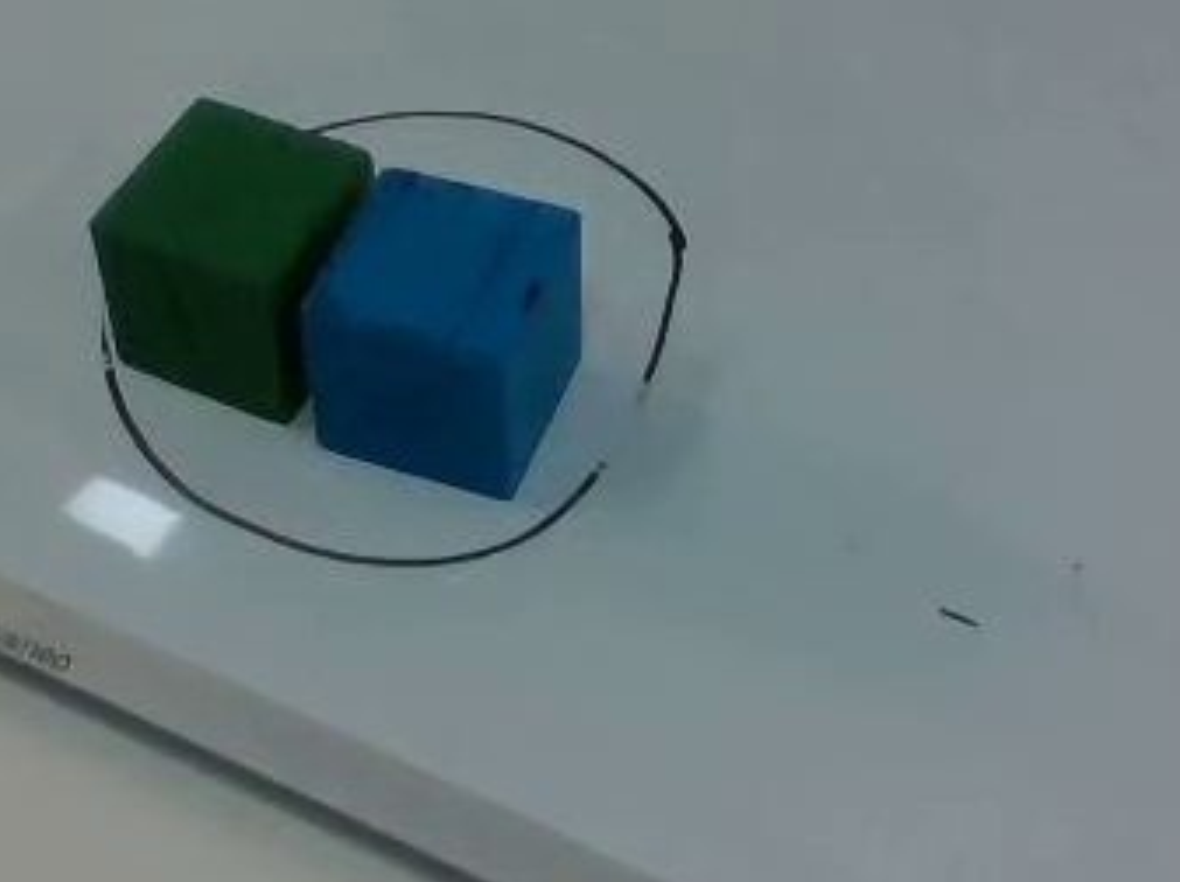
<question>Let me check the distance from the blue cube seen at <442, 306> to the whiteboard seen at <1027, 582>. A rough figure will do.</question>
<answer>6 in.</answer>
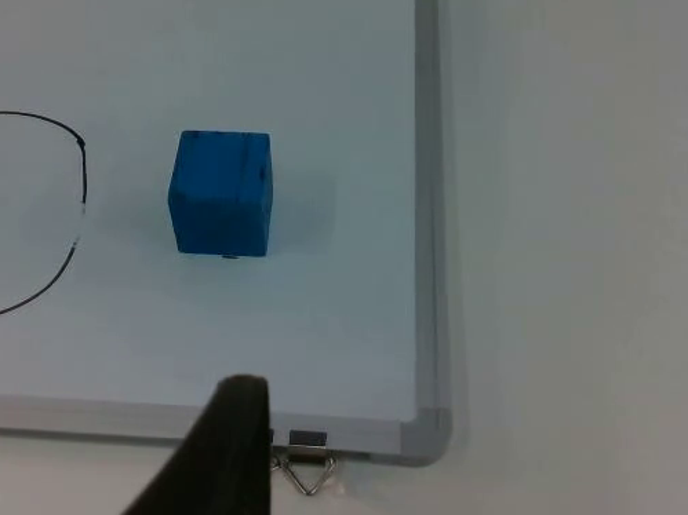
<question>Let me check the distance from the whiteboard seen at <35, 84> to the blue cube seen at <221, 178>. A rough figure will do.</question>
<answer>8 in.</answer>
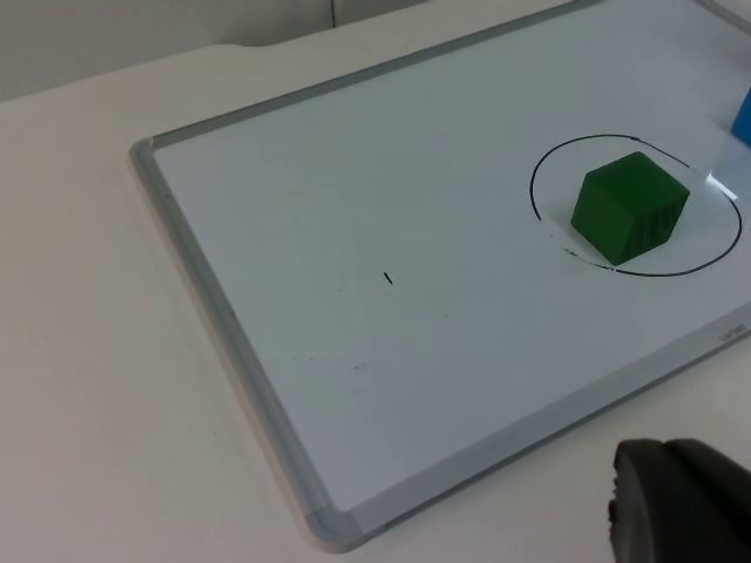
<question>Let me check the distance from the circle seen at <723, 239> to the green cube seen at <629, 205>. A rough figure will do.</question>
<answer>4 in.</answer>
